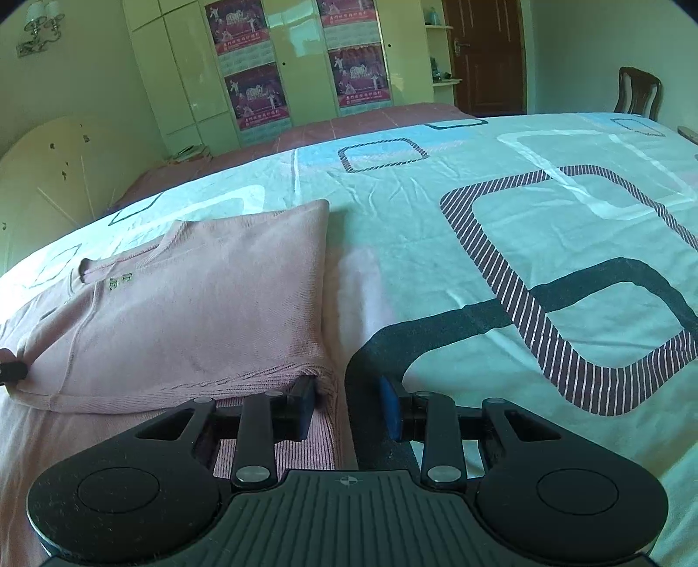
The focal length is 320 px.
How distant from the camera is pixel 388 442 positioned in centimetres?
13.9

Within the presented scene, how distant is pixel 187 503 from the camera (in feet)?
0.144

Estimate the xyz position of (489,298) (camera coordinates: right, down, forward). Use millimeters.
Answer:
(88, -1, 192)

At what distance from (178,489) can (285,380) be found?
10.3 cm

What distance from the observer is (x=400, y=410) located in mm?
94

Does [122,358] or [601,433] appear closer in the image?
[601,433]

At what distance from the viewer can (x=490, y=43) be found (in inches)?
81.11

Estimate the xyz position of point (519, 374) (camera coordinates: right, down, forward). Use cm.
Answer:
(8.8, 3.8, 15.0)

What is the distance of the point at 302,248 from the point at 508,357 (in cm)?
16.3

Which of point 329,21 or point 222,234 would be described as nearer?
point 222,234

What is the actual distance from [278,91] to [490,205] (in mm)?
2243

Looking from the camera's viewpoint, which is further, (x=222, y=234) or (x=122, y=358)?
(x=222, y=234)

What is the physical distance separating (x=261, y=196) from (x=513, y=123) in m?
0.422

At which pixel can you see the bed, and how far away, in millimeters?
[480, 244], 230 millimeters

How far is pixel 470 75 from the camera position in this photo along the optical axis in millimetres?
2273

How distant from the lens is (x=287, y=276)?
0.220m

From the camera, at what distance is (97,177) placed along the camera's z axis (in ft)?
3.942

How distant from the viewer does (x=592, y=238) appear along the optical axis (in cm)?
21.0
